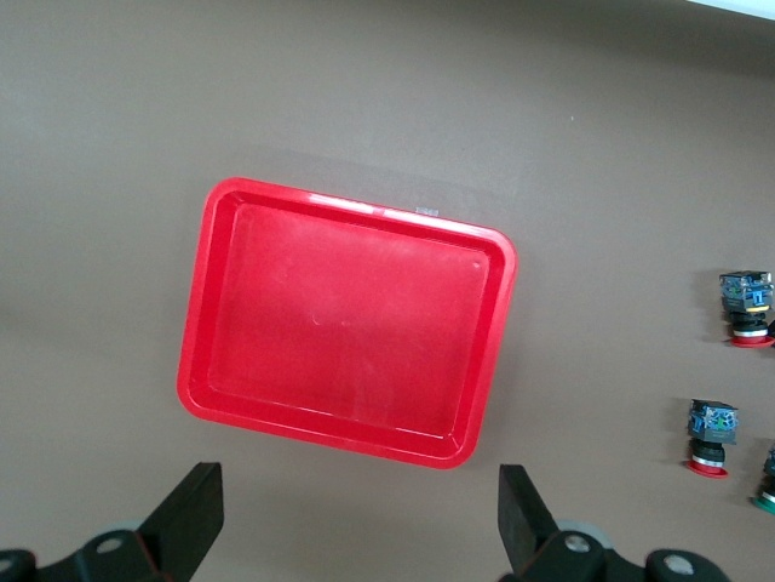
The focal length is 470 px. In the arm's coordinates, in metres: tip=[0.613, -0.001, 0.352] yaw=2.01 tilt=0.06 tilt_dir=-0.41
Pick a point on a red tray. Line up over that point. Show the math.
Red tray: pixel (346, 323)
Where the gripper would land: (395, 312)
Offset right in the picture ≈ -0.054 m
Offset up in the picture ≈ -0.012 m
Picture right, in the arm's axes = (cos(yaw), sin(yaw)) = (cos(2.01), sin(2.01)) = (-0.425, 0.905)
Picture up, in the arm's axes = (-sin(yaw), cos(yaw)) = (-0.905, -0.425)
Move = offset right * picture right + offset up * picture up = -0.054 * (-0.425, 0.905) + (-0.012) * (-0.905, -0.425) = (0.034, -0.044) m
Target = tip + move = (0.613, -0.001) + (0.034, -0.044) = (0.647, -0.045) m
Distance to move = sqrt(0.034^2 + (-0.044)^2) = 0.056 m
Already lined up (within 0.02 m)? 0.056 >= 0.02, so no
